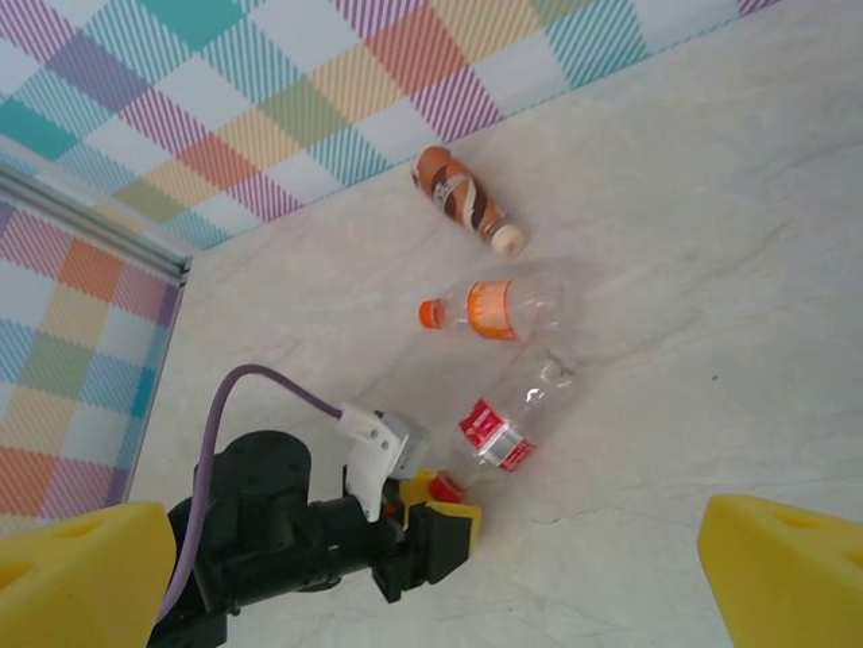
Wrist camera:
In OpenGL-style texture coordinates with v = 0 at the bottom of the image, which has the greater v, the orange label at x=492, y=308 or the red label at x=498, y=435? the orange label
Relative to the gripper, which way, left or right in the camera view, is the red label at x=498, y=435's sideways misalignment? right
